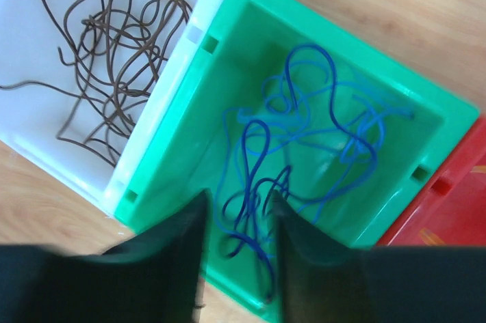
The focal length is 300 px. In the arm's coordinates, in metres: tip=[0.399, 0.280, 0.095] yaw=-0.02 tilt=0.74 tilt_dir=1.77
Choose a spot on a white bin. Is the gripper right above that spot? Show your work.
White bin: at (22, 114)
Where the gripper would land: (264, 169)
Error right in the image ≈ -0.167 m
Error up in the image ≈ 0.041 m
Image right, in the arm's axes = (cos(yaw), sin(yaw)) = (cos(-0.02), sin(-0.02)) = (1.000, -0.020)
Image up, in the arm's axes = (-sin(yaw), cos(yaw)) = (0.020, 1.000)
Move = error right × image right + error up × image up = -0.167 × (1.000, -0.020) + 0.041 × (0.020, 1.000) = (-0.166, 0.044) m
Goal = tip + move = (0.399, 0.280) + (-0.166, 0.044) = (0.233, 0.324) m
Distance to move = √((-0.166)² + 0.044²) = 0.172 m
Lined up (within 0.02 m)? 0.172 ≥ 0.02, so no
